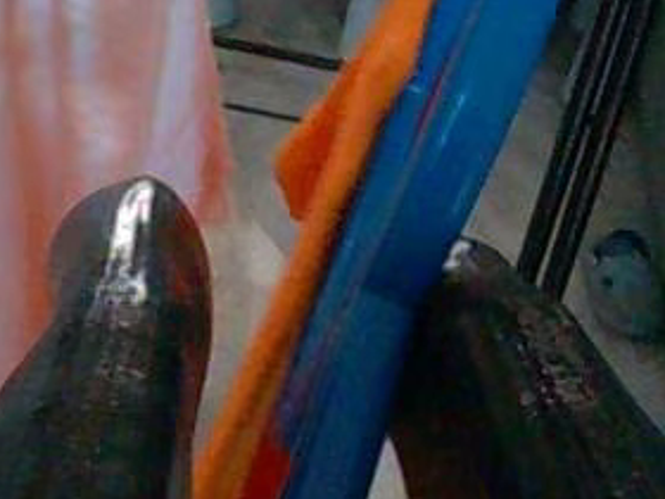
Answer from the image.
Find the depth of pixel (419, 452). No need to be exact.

Roughly 0.09 m

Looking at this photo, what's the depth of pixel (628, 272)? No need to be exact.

Roughly 1.14 m

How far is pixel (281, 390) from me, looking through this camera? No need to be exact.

Roughly 0.09 m

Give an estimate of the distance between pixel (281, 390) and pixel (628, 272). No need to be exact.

Roughly 1.10 m

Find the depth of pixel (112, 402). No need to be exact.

Roughly 0.07 m

